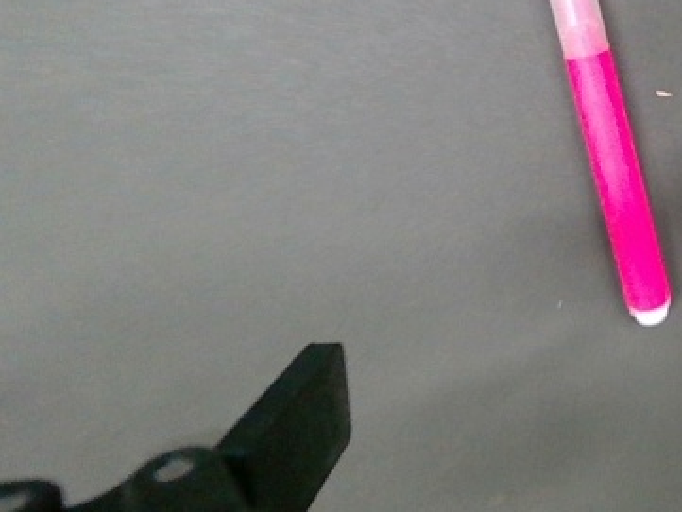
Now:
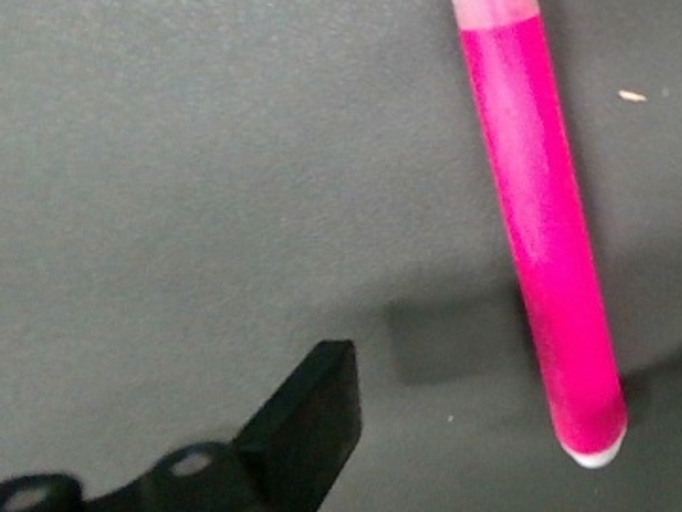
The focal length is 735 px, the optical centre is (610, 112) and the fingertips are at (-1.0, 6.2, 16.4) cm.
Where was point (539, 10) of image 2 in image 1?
[609, 46]
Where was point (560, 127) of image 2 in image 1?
[624, 113]
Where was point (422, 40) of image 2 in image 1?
[541, 67]
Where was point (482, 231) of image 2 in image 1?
[578, 179]
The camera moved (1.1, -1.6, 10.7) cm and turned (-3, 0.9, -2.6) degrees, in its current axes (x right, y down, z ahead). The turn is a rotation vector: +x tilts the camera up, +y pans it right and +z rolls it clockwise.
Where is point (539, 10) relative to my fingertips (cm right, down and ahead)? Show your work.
In image 1: (609, 46)
Lens distortion: small
With the camera's turn undone = (609, 46) rotated by (3, -0.9, 2.6) degrees = (601, 7)
Shift in x = 601 - 539 = 62 px
Pixels from centre = 601 - 610 = -9 px
Depth = (focal length · move right - pixels from centre · move ahead) / shift = (735 · 1.1 - (-9) · 10.7) / 62 = (808.5 - (-96.3)) / 62 = 904.8 / 62 = 14.6 cm
Right of the camera = (x - centre x) · depth / focal length = (539 - 610) · 14.6 / 735 = -1.4 cm
Down from the camera = (y - centre y) · depth / focal length = (10 - 112) · 14.6 / 735 = -2.0 cm
From the fingertips = (right, down, depth) - fingertips = (-1.4, -2.0, 14.6) - (-1.0, 6.2, 16.4) = (-0.4, -8.2, -1.8) cm
Between the fingers? no
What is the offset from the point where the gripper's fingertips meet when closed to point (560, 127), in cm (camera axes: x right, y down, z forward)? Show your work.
In image 1: (624, 113)
Lens distortion: small
With the camera's turn undone = (624, 113) rotated by (3, -0.9, 2.6) degrees = (613, 75)
Shift in x = 613 - 560 = 53 px
Pixels from centre = 613 - 610 = 3 px
Depth = (focal length · move right - pixels from centre · move ahead) / shift = (735 · 1.1 - 3 · 10.7) / 53 = (808.5 - 32.1) / 53 = 776.4 / 53 = 14.6 cm
Right of the camera = (x - centre x) · depth / focal length = (560 - 610) · 14.6 / 735 = -1.0 cm
Down from the camera = (y - centre y) · depth / focal length = (127 - 112) · 14.6 / 735 = 0.3 cm
From the fingertips = (right, down, depth) - fingertips = (-1.0, 0.3, 14.6) - (-1.0, 6.2, 16.4) = (0.0, -5.9, -1.8) cm
Between the fingers? no
